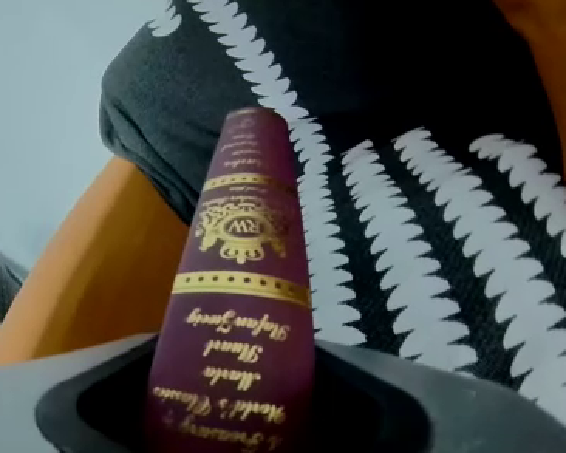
> Give the pixel coordinates of the book. If it isn't there, say "skip".
(238, 271)
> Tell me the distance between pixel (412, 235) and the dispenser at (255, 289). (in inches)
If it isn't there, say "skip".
skip
> I'm trying to figure out if pixel (306, 175) or pixel (149, 305) is closer to the camera. Which?
Pixel (149, 305).
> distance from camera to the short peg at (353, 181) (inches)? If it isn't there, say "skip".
skip
> For this image, determine the depth of pixel (98, 268). (in inches)
7.4 inches.
